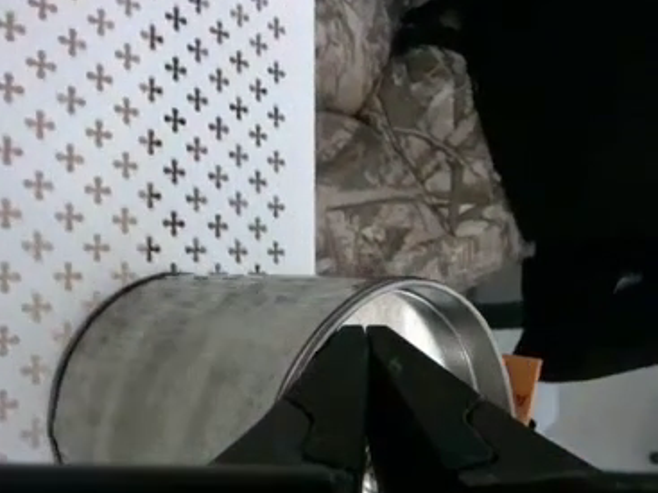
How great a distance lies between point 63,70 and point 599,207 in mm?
624

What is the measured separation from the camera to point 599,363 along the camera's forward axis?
73.7 centimetres

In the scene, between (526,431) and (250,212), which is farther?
(250,212)

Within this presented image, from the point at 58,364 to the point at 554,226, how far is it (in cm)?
65.2

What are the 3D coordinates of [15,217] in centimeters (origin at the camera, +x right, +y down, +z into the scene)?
(-8.3, -0.8, 14.9)

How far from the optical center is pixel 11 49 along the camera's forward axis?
0.490 ft

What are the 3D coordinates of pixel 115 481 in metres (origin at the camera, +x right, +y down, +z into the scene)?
(-0.013, 0.014, 0.034)

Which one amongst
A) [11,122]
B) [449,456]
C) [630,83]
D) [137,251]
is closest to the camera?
[449,456]

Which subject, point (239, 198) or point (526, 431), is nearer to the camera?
point (526, 431)

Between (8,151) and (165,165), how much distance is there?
4.6 cm

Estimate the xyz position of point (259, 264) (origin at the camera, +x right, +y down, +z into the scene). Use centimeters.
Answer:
(-2.5, 0.6, 20.5)

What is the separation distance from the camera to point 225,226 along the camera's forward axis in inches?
7.70

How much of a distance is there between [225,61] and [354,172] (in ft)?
1.586

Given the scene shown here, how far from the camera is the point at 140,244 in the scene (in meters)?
0.174

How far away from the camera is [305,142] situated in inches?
8.71

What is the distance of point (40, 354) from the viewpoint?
152 mm

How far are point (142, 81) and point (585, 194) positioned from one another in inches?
23.44

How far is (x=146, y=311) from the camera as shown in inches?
6.05

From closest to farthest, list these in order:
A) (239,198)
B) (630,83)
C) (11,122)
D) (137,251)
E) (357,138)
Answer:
(11,122), (137,251), (239,198), (630,83), (357,138)

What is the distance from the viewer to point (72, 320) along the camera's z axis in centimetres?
15.9

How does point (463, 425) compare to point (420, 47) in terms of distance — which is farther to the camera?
point (420, 47)

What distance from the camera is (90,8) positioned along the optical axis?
164 millimetres

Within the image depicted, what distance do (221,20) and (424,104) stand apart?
52.6cm
